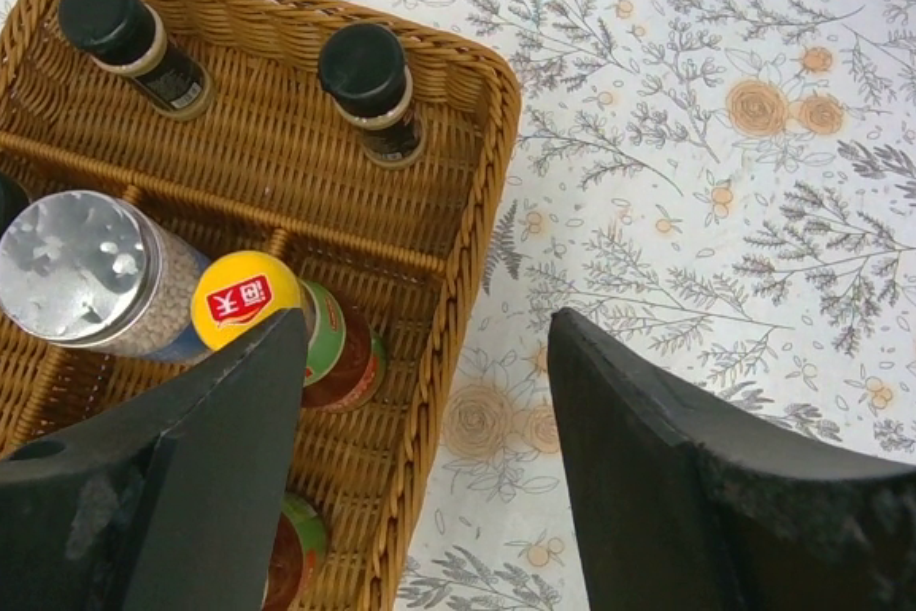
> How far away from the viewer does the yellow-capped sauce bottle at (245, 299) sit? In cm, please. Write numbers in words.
Twenty centimetres.
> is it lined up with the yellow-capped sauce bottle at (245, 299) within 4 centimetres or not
No.
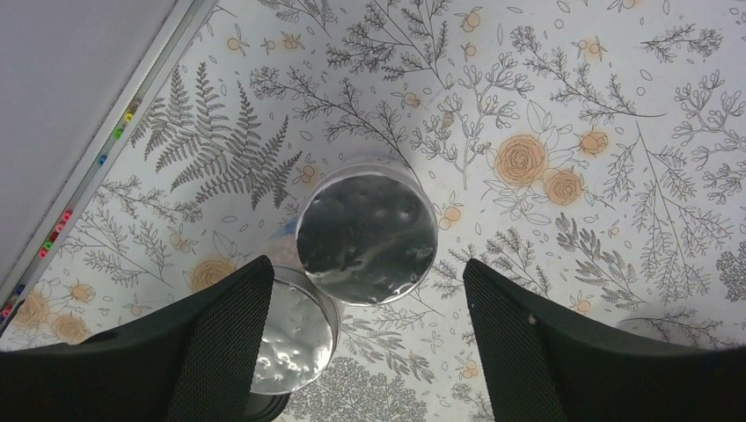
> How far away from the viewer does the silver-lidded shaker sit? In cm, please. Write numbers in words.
Fifteen centimetres.
